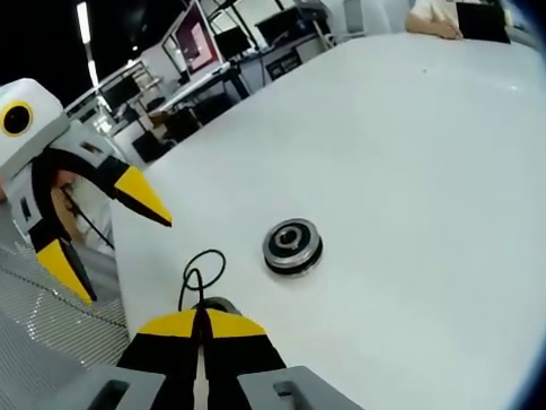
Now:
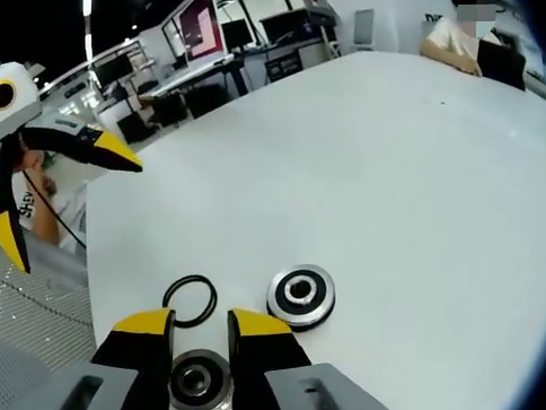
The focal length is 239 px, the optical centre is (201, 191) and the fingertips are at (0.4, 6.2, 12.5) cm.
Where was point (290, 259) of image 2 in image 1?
[284, 221]
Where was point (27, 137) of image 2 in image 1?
[56, 157]
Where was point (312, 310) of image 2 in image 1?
[299, 251]
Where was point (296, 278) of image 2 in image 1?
[285, 229]
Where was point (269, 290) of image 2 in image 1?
[263, 243]
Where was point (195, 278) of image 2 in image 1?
[209, 251]
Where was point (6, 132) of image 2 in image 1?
[30, 156]
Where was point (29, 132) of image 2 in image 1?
[57, 153]
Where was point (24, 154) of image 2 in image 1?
[57, 172]
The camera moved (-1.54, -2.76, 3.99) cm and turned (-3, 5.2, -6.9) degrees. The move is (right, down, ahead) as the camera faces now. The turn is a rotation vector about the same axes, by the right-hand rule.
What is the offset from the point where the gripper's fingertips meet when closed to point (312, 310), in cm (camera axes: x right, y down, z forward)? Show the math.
Match in image 1: (299, 251)
Lens distortion: too large to triangulate
Depth by eye ≈ 11.2 cm
Right of the camera ≈ 6.2 cm
Down from the camera ≈ 6.7 cm
Offset = (right, down, depth) − fingertips = (6.2, 6.7, 11.2) − (0.4, 6.2, 12.5) = (5.8, 0.5, -1.3) cm
Would the fingertips close on that exact spot? no
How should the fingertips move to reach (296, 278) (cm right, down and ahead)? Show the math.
Match in image 1: (285, 229)
Lens distortion: too large to triangulate
Depth by eye ≈ 13.1 cm
Right of the camera ≈ 5.8 cm
Down from the camera ≈ 5.3 cm
Offset = (right, down, depth) − fingertips = (5.8, 5.3, 13.1) − (0.4, 6.2, 12.5) = (5.4, -0.9, 0.6) cm
Would the fingertips close on that exact spot? no
